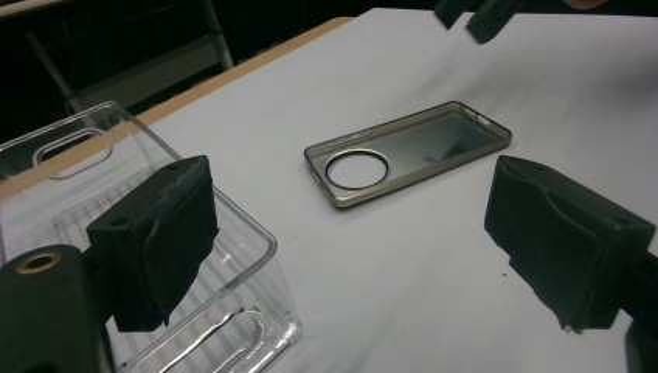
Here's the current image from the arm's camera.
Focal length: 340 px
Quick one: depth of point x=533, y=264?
0.081 m
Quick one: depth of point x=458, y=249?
0.215 m
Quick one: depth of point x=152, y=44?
1.861 m
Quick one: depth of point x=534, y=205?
0.079 m
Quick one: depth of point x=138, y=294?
0.068 m
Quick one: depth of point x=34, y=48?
1.264 m
